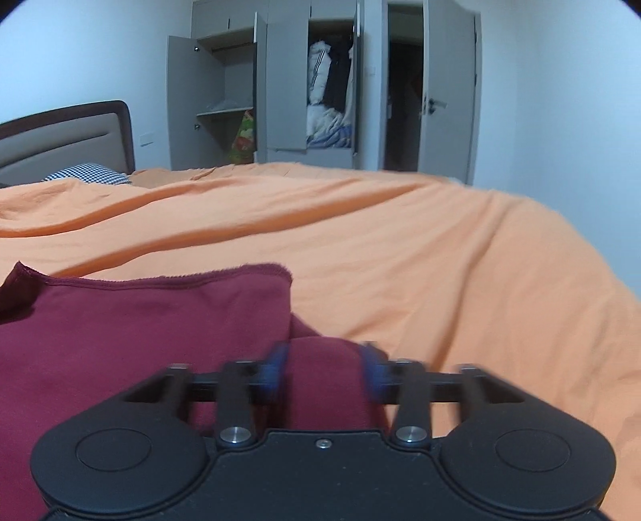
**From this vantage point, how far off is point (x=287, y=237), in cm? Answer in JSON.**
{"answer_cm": 40.8}

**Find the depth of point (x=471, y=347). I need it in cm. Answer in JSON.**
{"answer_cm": 23.0}

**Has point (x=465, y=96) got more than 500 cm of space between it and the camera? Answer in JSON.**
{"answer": false}

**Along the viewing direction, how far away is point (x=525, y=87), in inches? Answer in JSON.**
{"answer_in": 68.1}

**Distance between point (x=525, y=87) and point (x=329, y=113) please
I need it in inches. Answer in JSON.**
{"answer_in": 72.6}

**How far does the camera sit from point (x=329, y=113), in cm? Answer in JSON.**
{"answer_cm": 245.5}

